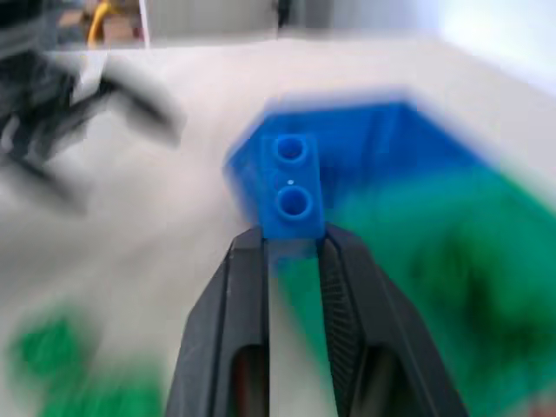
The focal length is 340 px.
### Give the 3D distance separating the spot at column 340, row 395 and the spot at column 210, row 324. Report lengths in inches. Return JSON.
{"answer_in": 1.2}

### Give me the depth of the spot at column 437, row 255. Report lengths in inches. Return JSON.
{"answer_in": 9.5}

### depth from camera for the spot at column 58, row 335
Report lengths in inches. Return JSON.
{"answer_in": 7.2}

### Please identify which of the spot at column 459, row 248 and the spot at column 210, row 324 is nearest the camera. Return JSON.
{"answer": "spot at column 210, row 324"}

### How far is the spot at column 272, row 248 from where the picture was taken? Report lengths in inches. Return JSON.
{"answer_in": 3.7}

### What's the 3D distance the spot at column 459, row 248 to the spot at column 437, row 255? Report lengths in inches. Return JSON.
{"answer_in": 0.6}

### Let me know whether the spot at column 373, row 272 is farther from the camera than 2.2 in. Return JSON.
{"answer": true}

### how far is the spot at column 272, row 248 from the spot at column 58, row 335 in real life
Report lengths in inches. Return JSON.
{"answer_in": 6.2}

